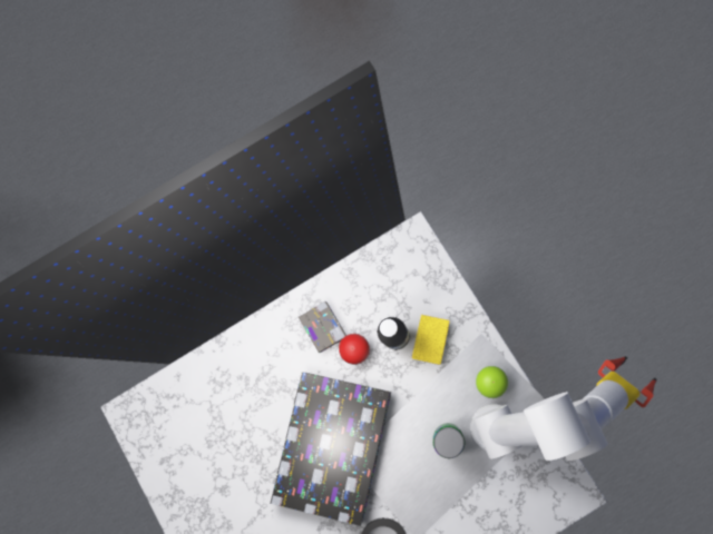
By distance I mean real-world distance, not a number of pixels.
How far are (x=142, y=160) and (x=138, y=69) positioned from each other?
35.4 cm

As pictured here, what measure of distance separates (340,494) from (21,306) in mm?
694

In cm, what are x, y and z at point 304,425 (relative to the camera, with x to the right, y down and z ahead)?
(-10.7, 32.9, 141.3)

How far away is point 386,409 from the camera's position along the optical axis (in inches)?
55.10

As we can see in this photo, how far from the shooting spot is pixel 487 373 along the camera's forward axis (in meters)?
1.381

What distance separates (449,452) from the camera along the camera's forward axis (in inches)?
51.51

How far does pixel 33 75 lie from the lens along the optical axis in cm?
259.7

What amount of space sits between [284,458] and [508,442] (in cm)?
48.0

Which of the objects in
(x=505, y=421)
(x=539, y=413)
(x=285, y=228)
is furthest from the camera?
(x=285, y=228)

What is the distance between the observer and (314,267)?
2018 millimetres

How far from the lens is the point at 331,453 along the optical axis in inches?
55.01

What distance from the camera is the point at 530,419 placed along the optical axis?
3.328ft

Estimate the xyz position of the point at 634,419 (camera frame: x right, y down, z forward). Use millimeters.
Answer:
(892, 492, 2135)

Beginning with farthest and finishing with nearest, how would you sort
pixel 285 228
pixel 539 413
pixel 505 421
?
1. pixel 285 228
2. pixel 505 421
3. pixel 539 413

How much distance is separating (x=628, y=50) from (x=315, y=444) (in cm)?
180.2

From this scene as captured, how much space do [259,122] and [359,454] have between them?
1.444 m

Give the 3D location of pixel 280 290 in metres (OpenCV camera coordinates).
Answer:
(-0.228, 0.072, 2.044)

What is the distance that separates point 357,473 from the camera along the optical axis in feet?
4.542

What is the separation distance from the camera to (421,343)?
143.5 centimetres

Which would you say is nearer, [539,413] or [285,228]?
[539,413]

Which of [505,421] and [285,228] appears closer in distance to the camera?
[505,421]

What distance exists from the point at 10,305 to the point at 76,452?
135.3 cm
